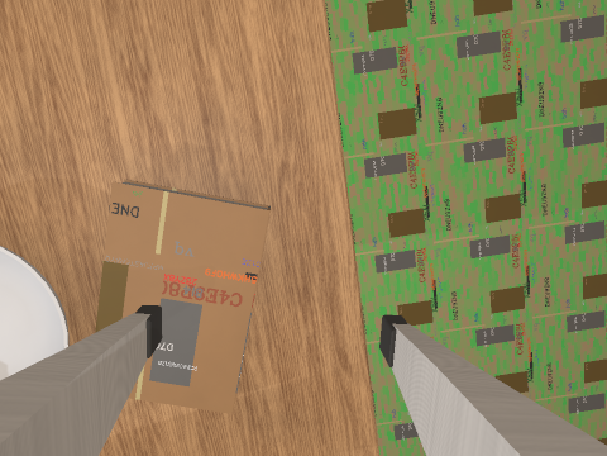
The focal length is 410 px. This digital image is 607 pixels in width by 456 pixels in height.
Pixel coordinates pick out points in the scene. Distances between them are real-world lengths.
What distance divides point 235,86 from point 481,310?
1.241 m

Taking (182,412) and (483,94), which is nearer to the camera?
(182,412)

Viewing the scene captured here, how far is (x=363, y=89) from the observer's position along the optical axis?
1.184 metres

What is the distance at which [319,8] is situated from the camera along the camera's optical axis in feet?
1.061

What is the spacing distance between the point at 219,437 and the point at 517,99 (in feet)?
4.026

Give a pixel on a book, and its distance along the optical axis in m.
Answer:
[190, 285], 0.329 m

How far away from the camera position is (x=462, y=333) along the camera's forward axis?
1.350 metres

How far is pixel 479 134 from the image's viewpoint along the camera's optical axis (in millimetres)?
1235

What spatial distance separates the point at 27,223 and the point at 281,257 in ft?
0.708

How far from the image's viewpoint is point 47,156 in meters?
0.328

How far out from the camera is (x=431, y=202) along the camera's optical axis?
1.261 metres

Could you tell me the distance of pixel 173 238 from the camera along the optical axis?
0.321 metres

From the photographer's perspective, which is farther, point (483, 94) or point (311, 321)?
point (483, 94)

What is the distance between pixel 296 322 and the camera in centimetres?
37.1

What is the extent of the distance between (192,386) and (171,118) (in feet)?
0.733

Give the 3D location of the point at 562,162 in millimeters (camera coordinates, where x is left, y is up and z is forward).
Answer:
(-766, 194, 1269)

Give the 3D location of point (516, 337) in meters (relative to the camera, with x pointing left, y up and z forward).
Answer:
(-0.683, -0.352, 1.366)
